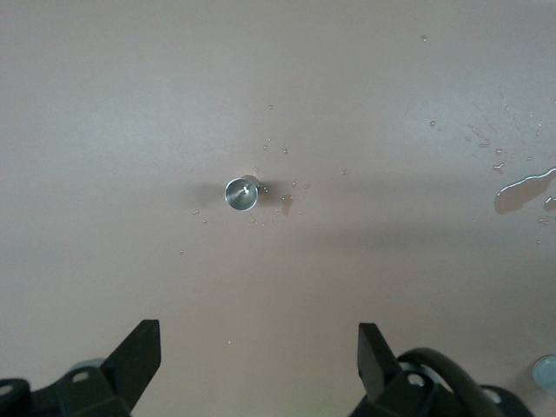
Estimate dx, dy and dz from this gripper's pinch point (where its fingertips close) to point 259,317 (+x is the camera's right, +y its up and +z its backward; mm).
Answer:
(-31, -142, -489)

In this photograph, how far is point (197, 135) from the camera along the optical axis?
0.594 meters

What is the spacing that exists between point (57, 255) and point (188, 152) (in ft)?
1.053

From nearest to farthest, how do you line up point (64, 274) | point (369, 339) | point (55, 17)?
point (369, 339) → point (55, 17) → point (64, 274)

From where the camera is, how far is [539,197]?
62.0 cm

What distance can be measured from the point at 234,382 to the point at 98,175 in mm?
480

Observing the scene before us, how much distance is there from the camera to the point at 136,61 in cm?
57.3

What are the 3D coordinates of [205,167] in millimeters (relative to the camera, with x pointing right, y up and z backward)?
(-135, 80, -603)

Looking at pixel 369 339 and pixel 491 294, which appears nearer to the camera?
pixel 369 339

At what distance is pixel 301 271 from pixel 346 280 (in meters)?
0.088

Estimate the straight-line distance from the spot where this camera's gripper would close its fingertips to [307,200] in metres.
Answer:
0.462

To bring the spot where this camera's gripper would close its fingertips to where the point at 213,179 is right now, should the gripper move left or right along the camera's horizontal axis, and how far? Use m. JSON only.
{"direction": "left", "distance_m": 0.111}

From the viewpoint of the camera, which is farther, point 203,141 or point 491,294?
point 491,294

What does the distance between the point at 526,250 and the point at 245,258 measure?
0.536m

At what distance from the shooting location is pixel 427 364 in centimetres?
30.7

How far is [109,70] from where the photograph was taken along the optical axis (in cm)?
57.5

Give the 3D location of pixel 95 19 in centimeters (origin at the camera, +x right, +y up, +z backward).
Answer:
(-31.1, 32.4, -56.1)

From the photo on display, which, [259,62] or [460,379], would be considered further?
[259,62]

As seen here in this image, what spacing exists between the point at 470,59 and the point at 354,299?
1.559 feet

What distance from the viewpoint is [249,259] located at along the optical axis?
633 mm

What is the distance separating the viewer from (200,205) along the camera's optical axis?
61.5 cm

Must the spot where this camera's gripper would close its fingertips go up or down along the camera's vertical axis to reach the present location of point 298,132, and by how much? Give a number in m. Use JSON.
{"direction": "up", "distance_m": 0.203}

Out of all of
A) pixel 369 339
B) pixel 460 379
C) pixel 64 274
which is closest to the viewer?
pixel 369 339

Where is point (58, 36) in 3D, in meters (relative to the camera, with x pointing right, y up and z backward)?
(-0.376, 0.297, -0.565)

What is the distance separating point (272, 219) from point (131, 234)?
0.263 m

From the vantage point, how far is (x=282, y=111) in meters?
0.588

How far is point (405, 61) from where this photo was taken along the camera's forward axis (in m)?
0.576
